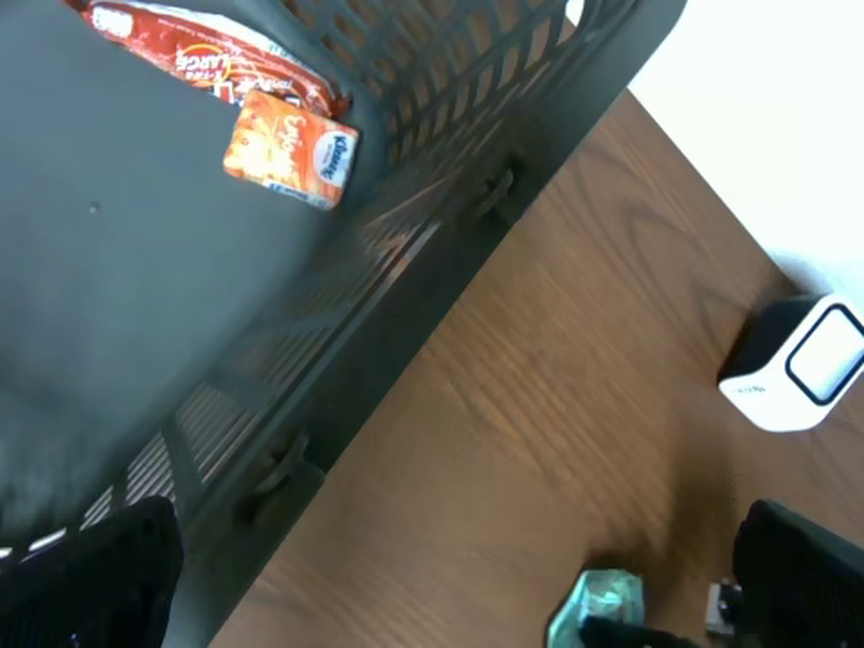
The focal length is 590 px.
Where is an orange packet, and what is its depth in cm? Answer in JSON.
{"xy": [292, 148], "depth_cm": 36.6}
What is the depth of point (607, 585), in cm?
49.5
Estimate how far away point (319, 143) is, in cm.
37.1
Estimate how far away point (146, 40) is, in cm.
34.1
